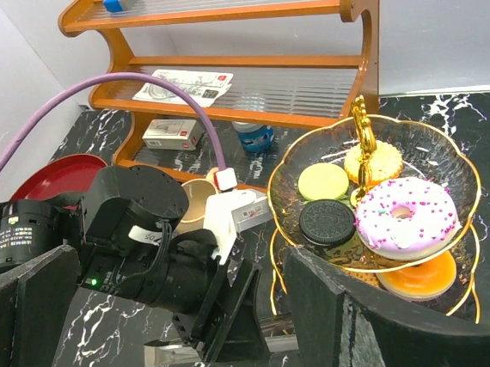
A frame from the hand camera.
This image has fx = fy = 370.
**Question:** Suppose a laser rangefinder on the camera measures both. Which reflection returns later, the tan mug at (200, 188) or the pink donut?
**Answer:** The tan mug

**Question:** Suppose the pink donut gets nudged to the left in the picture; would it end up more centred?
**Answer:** Yes

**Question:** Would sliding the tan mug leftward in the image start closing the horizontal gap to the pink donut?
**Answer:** No

